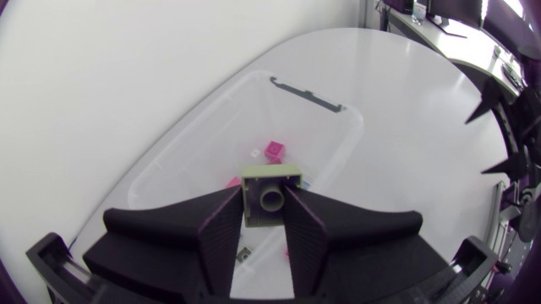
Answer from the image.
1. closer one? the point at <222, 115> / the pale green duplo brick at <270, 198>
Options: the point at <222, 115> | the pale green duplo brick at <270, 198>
the pale green duplo brick at <270, 198>
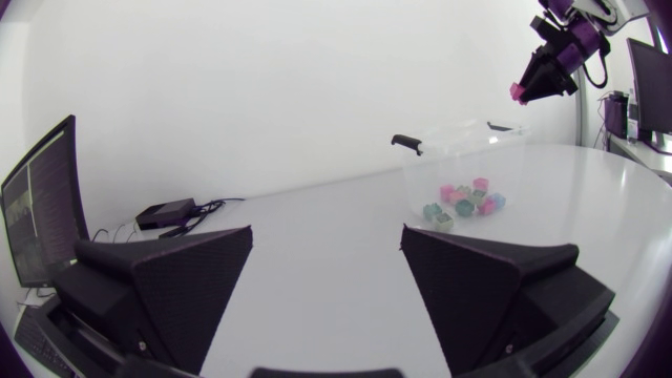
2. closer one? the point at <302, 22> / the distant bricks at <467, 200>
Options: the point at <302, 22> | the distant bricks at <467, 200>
the distant bricks at <467, 200>
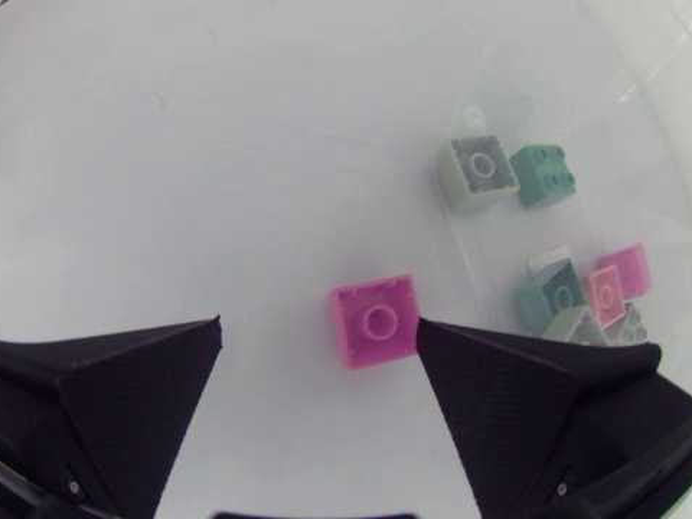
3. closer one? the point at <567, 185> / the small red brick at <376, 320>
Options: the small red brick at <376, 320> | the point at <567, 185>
the small red brick at <376, 320>
